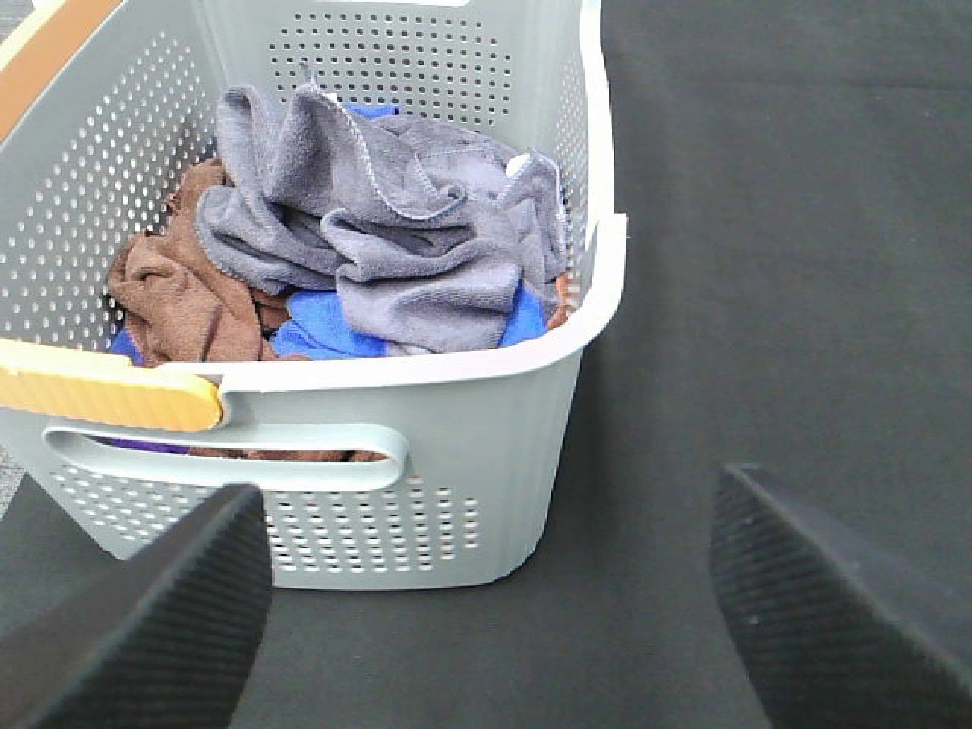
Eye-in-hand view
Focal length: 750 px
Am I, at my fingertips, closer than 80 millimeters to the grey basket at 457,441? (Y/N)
N.
